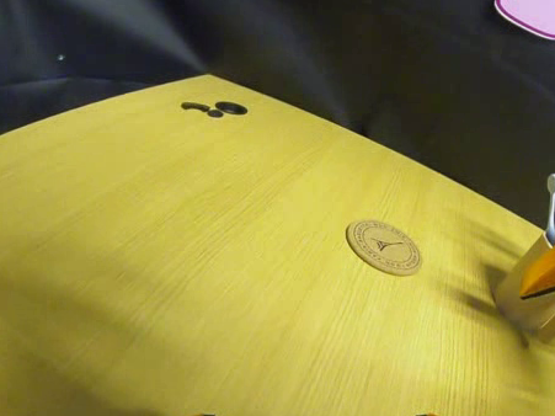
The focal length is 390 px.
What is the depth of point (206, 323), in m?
0.266
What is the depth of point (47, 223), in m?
0.272
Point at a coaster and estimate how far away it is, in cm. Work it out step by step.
Position in the image: (384, 246)
Edges: (345, 228), (421, 266)
Size in the image = sqrt((421 - 345)^2 + (266 - 228)^2) = 85 px
True size ≈ 9.6 cm
Depth = focal length * true size / size in the image = 390 * 9.6 / 85 = 44.0 cm
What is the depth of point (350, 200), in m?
0.479
